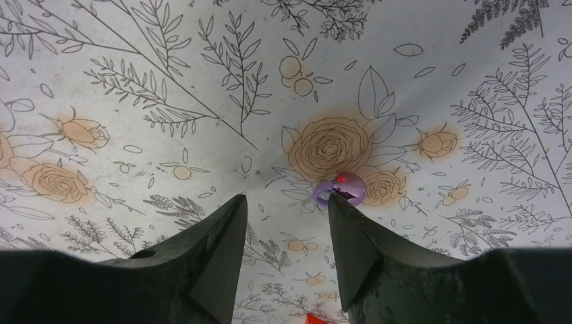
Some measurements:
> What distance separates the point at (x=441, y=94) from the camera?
approx. 13.4 centimetres
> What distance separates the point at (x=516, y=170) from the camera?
approx. 16.7 centimetres
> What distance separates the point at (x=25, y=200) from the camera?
approx. 15.5 centimetres
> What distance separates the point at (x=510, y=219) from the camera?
approx. 19.5 centimetres
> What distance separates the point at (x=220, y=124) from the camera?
approx. 13.5 centimetres
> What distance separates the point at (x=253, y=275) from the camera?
approx. 21.3 centimetres
